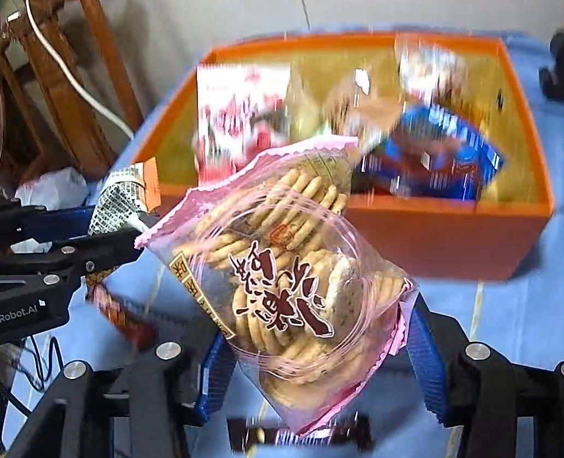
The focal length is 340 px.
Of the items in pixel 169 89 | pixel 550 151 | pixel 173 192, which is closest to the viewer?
pixel 173 192

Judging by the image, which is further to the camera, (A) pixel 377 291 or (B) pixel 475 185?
(B) pixel 475 185

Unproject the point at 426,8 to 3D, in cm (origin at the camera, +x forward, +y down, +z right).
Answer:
(37.7, -31.7, 20.1)

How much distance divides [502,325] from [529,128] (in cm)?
16.0

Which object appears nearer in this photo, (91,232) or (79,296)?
(91,232)

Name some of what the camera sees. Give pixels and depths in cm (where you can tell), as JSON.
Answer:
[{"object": "dark chocolate bar", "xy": [300, 432]}, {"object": "red-brown bar", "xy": [116, 309], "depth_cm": 33.1}]

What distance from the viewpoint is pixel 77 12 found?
585mm

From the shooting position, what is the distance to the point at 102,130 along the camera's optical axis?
2.259 ft

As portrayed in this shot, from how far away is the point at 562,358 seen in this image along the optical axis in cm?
19.1

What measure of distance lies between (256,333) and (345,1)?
503mm

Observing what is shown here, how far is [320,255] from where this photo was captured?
95 mm

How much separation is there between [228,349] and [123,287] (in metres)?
0.316

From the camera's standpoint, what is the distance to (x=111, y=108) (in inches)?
34.65

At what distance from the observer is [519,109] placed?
210mm

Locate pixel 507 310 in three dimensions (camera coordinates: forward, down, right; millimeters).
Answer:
(231, 73, 185)

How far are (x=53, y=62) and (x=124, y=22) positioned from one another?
18.7 centimetres

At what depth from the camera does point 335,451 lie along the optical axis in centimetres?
22.0

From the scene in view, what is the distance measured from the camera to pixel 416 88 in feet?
0.868
